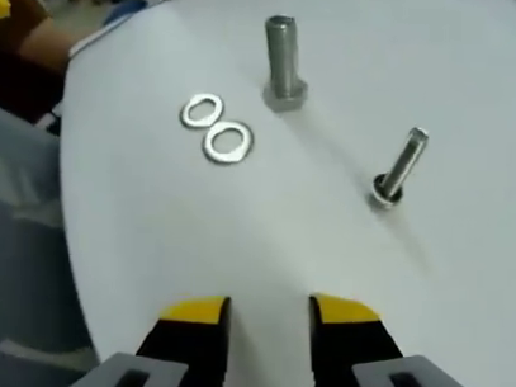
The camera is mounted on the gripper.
- If the photo is rotated 180 degrees, on which side of the silver bolt at (387, 185) does the small washer at (235, 155) appear, right or left? Return JSON.
- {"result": "right"}
- Which way would a fan aimed from the silver bolt at (387, 185) at the small washer at (235, 155) push the air, left or right as seen by the camera? Return JSON.
- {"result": "left"}
